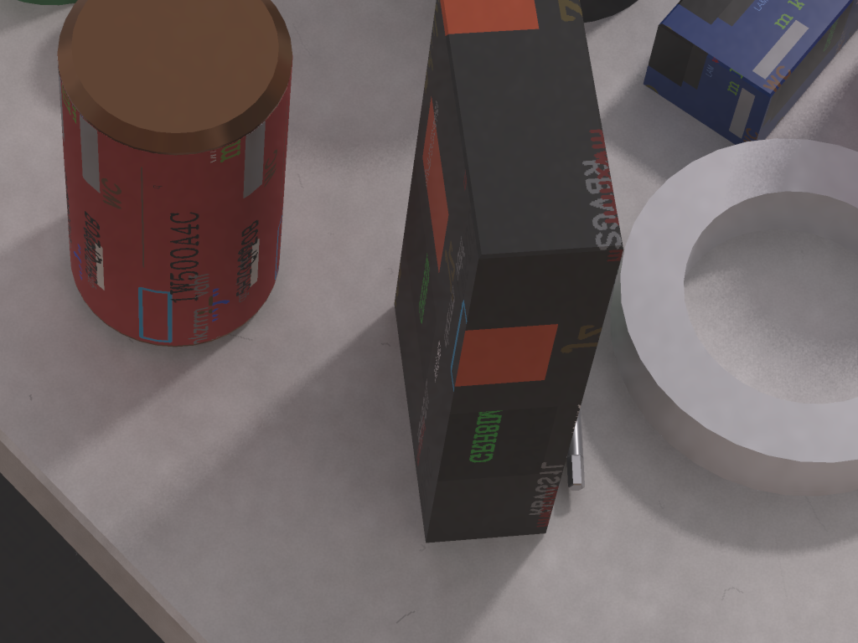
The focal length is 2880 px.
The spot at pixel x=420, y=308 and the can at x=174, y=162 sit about 9 cm from each other.
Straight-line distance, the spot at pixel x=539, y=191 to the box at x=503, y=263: 2 cm.
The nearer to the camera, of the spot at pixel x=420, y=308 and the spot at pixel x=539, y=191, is the spot at pixel x=539, y=191.
